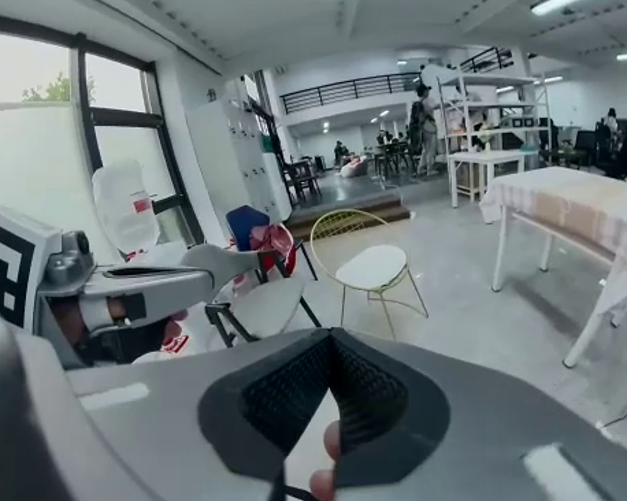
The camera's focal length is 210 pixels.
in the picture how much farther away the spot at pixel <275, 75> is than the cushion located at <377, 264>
2.97 m
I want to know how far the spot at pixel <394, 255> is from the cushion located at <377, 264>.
0.12 m
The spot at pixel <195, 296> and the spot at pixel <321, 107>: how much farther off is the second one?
4.03 m
